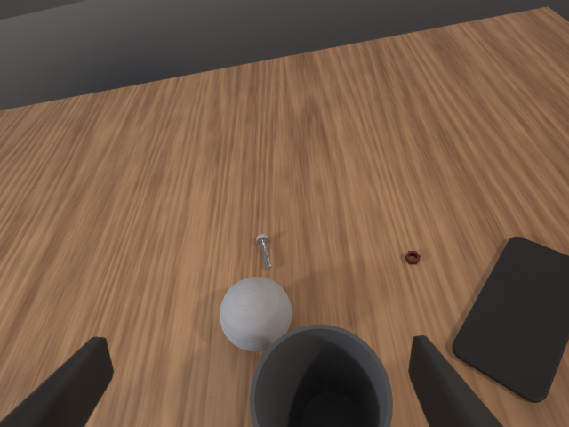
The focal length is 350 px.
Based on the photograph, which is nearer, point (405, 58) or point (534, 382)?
point (534, 382)

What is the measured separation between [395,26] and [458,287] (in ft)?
7.873

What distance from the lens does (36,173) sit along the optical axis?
0.603 metres

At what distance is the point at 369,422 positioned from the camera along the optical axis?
0.847 feet

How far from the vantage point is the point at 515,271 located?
0.334 meters

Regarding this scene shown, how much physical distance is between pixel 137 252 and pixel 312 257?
0.737ft

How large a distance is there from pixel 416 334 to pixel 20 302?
456 millimetres

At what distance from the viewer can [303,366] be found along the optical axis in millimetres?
260

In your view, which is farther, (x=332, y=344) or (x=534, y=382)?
(x=534, y=382)

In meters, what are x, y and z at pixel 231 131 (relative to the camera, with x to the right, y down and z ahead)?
(-0.087, -0.136, 0.580)

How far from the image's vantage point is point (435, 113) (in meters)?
0.516

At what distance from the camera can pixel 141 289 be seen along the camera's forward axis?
1.340 ft

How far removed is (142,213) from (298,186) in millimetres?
220

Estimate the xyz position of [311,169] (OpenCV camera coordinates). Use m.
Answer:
(0.038, -0.061, 0.487)

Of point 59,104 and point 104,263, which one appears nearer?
point 104,263

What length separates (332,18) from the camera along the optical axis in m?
2.543

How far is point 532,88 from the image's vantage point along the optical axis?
0.513 meters

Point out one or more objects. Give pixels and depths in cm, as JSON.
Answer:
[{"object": "ball", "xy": [255, 313], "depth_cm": 29.5}, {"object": "nut", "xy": [415, 255], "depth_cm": 36.9}, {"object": "phone", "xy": [519, 320], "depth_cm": 30.5}, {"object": "bolt", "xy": [263, 241], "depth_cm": 40.9}, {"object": "cup", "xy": [320, 382], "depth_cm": 28.5}]
